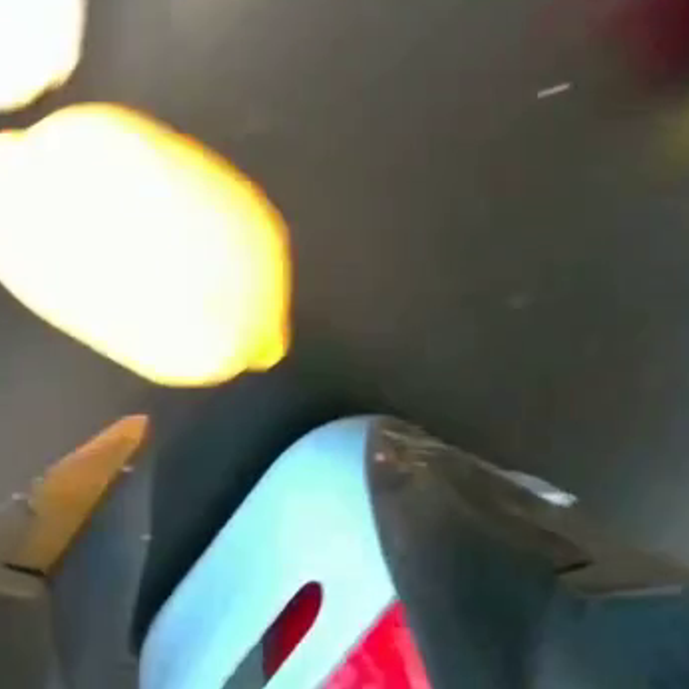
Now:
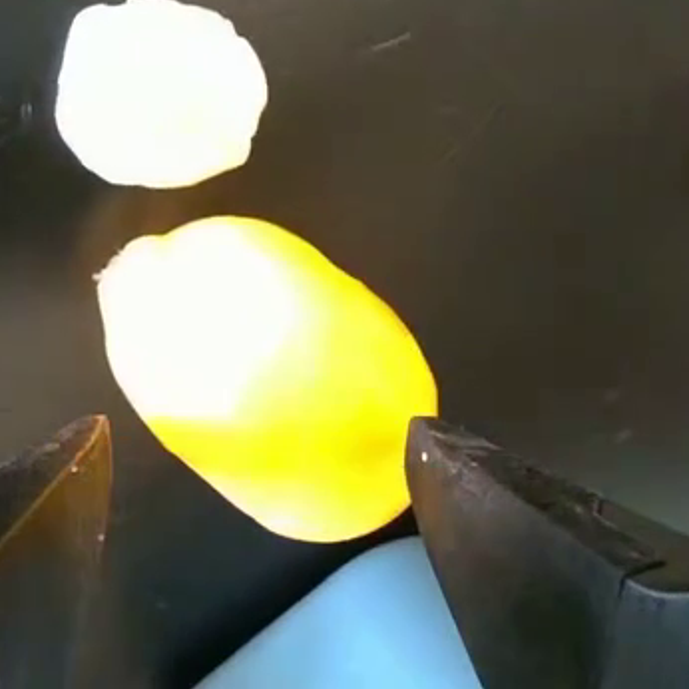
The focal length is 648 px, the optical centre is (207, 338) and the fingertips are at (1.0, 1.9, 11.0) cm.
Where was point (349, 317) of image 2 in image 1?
[186, 174]
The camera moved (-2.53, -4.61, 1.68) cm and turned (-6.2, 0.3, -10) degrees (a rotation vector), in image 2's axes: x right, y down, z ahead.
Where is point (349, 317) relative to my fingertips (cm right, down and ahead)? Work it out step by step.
Same point in image 1: (186, 174)
Lens distortion: small
Without the rotation = (186, 174) rotated by (6.2, -0.3, 10) degrees = (218, 96)
Shift in y = 96 - 317 = -221 px
Pixels from centre = 96 - 338 = -242 px
Depth = (focal length × move down - pixels from centre × move ahead) / shift = (648 × (-4.61) - (-242) × 1.68) / (-221) = (-2987.28 - (-406.56)) / (-221) = -2580.72 / (-221) = 11.7 cm
Right of the camera = (x - centre x) × depth / focal length = (349 - 207) × 11.7 / 648 = 2.6 cm
Down from the camera = (y - centre y) × depth / focal length = (317 - 338) × 11.7 / 648 = -0.4 cm
From the fingertips = (right, down, depth) - fingertips = (2.6, -0.4, 11.7) - (1.0, 1.9, 11.0) = (1.6, -2.3, 0.7) cm
If I closed now, would that point be between the fingertips? no
